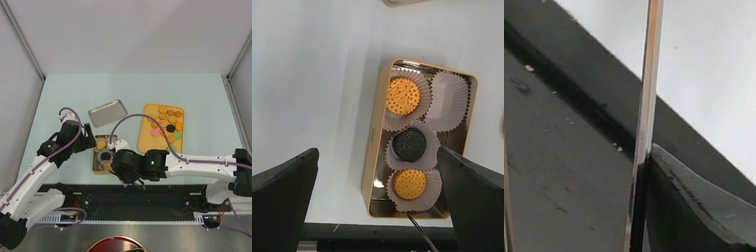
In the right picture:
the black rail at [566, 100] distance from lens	28.0 cm
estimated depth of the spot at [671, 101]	28.0 cm
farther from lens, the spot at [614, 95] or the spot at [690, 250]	the spot at [614, 95]
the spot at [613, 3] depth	25.8 cm
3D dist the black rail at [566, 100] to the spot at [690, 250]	19.6 cm
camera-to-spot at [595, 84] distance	28.0 cm
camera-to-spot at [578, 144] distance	28.9 cm
